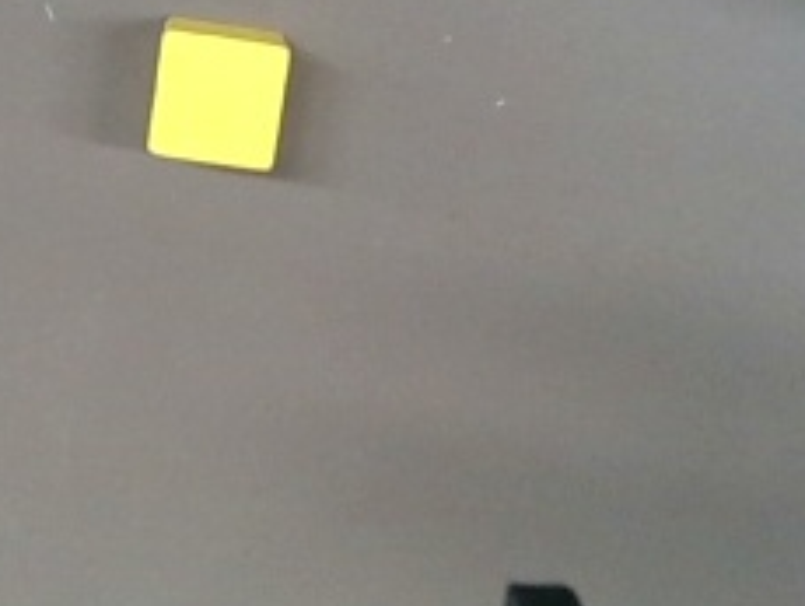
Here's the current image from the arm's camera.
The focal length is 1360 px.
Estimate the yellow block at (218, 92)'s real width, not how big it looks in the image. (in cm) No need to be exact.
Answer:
5 cm
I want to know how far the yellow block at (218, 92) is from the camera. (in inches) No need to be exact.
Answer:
21 in
